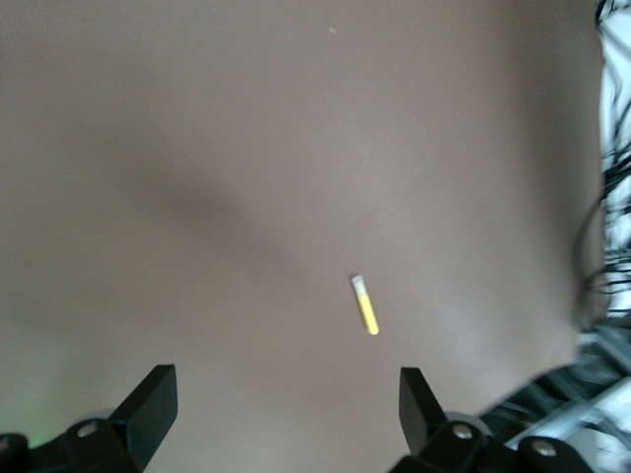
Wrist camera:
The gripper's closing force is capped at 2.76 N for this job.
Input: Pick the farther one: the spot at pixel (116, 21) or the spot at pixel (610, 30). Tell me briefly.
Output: The spot at pixel (610, 30) is more distant.
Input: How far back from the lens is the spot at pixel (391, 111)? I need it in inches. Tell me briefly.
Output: Somewhere near 17.3 inches.
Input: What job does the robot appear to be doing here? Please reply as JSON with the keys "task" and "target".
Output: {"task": "reaching toward a small object, possibly to pick it up", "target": "small yellow and white stick-shaped object"}
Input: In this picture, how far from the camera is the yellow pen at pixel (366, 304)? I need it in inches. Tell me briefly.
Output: Around 23.5 inches.
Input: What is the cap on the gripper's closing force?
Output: 2.76 N
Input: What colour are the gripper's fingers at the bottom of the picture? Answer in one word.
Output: Black
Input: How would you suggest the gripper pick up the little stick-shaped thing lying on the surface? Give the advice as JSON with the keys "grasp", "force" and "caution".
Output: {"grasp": "close the fingers across its narrow width, near the middle", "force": "gentle", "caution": "it is slim and lies flat, so lower the fingers carefully to avoid pressing hard on the surface"}
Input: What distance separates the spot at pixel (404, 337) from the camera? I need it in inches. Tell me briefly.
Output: Its depth is about 26.7 inches.
